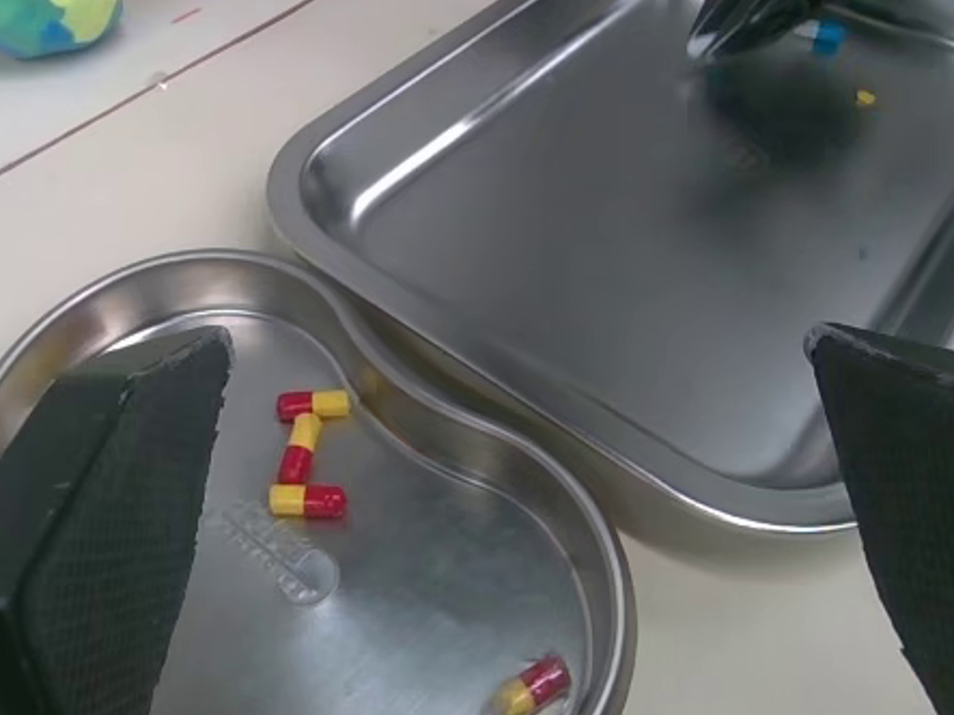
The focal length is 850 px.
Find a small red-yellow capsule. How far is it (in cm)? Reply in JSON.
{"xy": [289, 500], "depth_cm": 21.5}
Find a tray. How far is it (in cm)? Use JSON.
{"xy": [606, 227], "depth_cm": 28.8}
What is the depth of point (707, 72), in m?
0.35
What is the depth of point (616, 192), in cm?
29.9
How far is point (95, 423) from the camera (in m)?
0.07
